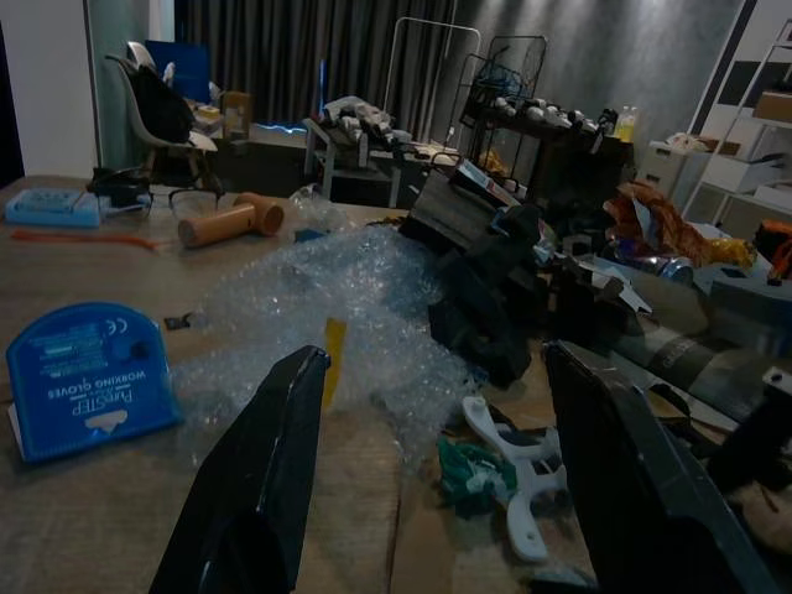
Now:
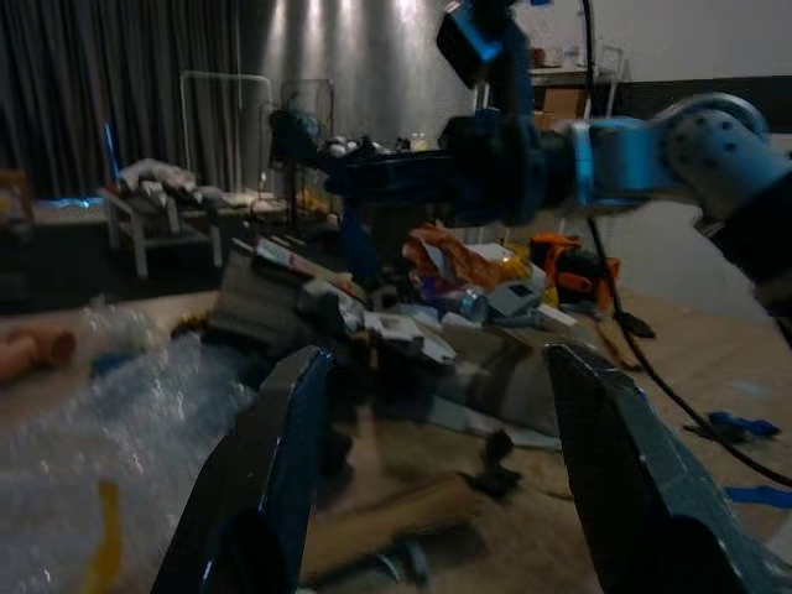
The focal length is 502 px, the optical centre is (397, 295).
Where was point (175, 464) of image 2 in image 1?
[366, 324]
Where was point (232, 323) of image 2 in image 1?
[430, 222]
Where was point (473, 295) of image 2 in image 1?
[677, 265]
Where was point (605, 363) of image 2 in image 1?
on the gripper
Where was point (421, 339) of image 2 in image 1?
[620, 283]
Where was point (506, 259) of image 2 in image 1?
[726, 240]
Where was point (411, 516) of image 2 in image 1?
hidden
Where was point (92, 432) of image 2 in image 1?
[305, 273]
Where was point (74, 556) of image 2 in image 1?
hidden
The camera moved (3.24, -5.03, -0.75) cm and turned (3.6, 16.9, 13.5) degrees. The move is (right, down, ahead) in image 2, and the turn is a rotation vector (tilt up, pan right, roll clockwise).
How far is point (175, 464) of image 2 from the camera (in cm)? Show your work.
Match in image 1: (366, 324)
Lens distortion: small
Without the rotation = (366, 324) rotated by (-3.6, -16.9, -13.5) degrees = (223, 384)
Shift in y = 384 - 464 = -80 px
Pixels from centre = 384 - 295 = 89 px
Depth = (focal length × move down - pixels from centre × move ahead) / shift = (502 × (-5.03) - 89 × (-0.75)) / (-80) = (-2525.06 - (-66.75)) / (-80) = -2458.31 / (-80) = 30.7 cm
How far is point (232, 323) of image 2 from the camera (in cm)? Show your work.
Match in image 1: (430, 222)
Lens distortion: small
Without the rotation = (430, 222) rotated by (-3.6, -16.9, -13.5) degrees = (267, 264)
Shift in y = 264 - 323 = -59 px
Pixels from centre = 264 - 295 = -31 px
Depth = (focal length × move down - pixels from centre × move ahead) / shift = (502 × (-5.03) - (-31) × (-0.75)) / (-59) = (-2525.06 - 23.25) / (-59) = -2548.31 / (-59) = 43.2 cm
